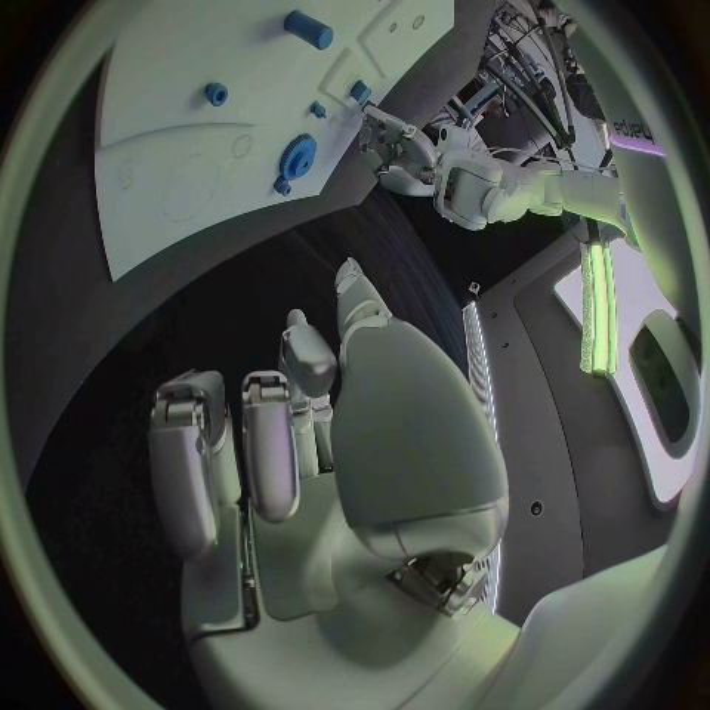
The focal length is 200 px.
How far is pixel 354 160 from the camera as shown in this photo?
376 mm

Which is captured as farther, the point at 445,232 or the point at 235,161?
the point at 445,232

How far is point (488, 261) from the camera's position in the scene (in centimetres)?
219.6

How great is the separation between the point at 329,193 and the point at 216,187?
1.083ft

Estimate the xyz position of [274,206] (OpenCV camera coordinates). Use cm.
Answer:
(-12.7, -20.0, 28.9)

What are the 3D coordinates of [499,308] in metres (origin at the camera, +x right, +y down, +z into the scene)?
(1.786, -0.434, 1.960)

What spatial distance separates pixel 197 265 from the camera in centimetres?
22.2

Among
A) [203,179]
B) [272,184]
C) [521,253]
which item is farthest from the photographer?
[521,253]

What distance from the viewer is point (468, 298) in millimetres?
2503

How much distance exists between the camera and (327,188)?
0.40 meters

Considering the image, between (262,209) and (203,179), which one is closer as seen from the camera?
(203,179)

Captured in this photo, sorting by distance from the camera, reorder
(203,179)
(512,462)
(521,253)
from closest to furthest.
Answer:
(203,179), (512,462), (521,253)

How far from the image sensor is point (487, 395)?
4.806 ft

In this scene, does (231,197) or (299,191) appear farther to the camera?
(299,191)

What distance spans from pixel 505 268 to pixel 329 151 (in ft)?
9.59

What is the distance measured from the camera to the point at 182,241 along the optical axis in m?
0.17

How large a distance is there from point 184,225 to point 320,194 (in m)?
0.32

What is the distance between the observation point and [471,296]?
248.0cm

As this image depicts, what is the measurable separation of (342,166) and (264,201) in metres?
0.21

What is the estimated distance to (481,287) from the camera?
237.5 centimetres

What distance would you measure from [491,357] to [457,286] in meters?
1.14

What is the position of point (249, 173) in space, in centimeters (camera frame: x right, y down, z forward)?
(-11.8, -17.0, 18.1)

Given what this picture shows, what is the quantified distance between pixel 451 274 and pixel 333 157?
2666 mm
